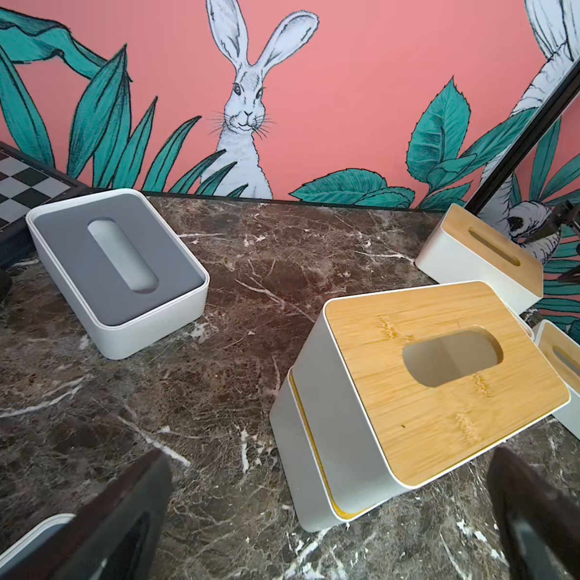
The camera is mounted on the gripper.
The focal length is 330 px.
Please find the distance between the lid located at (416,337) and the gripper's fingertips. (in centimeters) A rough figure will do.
~18 cm
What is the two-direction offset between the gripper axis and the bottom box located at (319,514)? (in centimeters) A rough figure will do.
1 cm left; 20 cm down
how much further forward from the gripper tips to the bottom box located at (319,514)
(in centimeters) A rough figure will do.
~10 cm
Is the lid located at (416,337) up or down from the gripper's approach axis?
down
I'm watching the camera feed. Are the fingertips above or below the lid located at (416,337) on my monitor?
below
